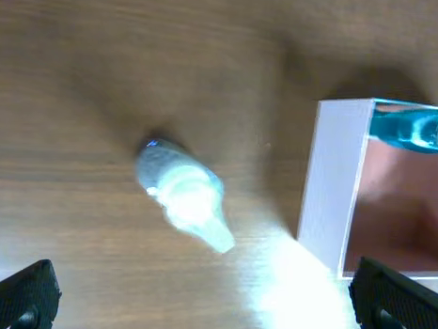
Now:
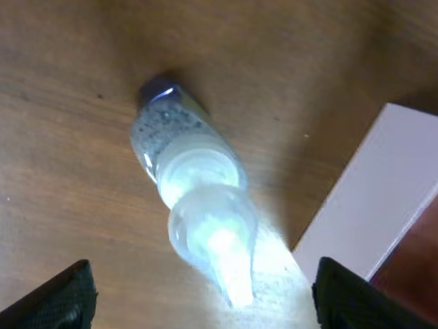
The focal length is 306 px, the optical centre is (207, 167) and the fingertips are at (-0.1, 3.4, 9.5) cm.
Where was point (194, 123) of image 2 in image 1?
[172, 155]
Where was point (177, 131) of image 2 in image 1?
[163, 163]
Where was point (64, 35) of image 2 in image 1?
[75, 129]
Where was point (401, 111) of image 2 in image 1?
[330, 104]
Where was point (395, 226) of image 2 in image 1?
[350, 184]
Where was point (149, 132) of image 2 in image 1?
[146, 168]
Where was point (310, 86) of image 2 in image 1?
[257, 109]
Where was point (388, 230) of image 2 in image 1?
[348, 192]
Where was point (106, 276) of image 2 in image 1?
[151, 304]
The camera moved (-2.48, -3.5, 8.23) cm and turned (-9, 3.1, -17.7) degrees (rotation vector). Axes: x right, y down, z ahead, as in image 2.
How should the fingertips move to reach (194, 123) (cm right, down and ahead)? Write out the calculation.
Same point in image 1: (172, 155)
Lens distortion: small
Corrected for the turn = (172, 155) rotated by (9, -3.1, 17.7) degrees = (167, 94)
Disparity in y = 94 - 123 = -29 px
Pixels from centre = 94 - 167 = -73 px
Depth = (focal length * move down - pixels from centre * move ahead) / disparity = (306 * (-3.5) - (-73) * 8.23) / (-29) = (-1071 - (-600.79)) / (-29) = -470.21 / (-29) = 16.2 cm
Right of the camera = (x - centre x) * depth / focal length = (194 - 207) * 16.2 / 306 = -0.7 cm
Down from the camera = (y - centre y) * depth / focal length = (123 - 167) * 16.2 / 306 = -2.3 cm
Offset = (right, down, depth) - fingertips = (-0.7, -2.3, 16.2) - (-0.1, 3.4, 9.5) = (-0.6, -5.7, 6.7) cm
Between the fingers? no
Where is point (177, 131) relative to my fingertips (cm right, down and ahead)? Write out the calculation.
Same point in image 1: (163, 163)
Lens distortion: small
Corrected for the turn = (163, 163) rotated by (9, -3.1, 17.7) degrees = (156, 99)
Disparity in y = 99 - 131 = -32 px
Pixels from centre = 99 - 167 = -68 px
Depth = (focal length * move down - pixels from centre * move ahead) / disparity = (306 * (-3.5) - (-68) * 8.23) / (-32) = (-1071 - (-559.64)) / (-32) = -511.36 / (-32) = 16.0 cm
Right of the camera = (x - centre x) * depth / focal length = (177 - 207) * 16.0 / 306 = -1.6 cm
Down from the camera = (y - centre y) * depth / focal length = (131 - 167) * 16.0 / 306 = -1.9 cm
Offset = (right, down, depth) - fingertips = (-1.6, -1.9, 16.0) - (-0.1, 3.4, 9.5) = (-1.5, -5.3, 6.5) cm
Between the fingers? no
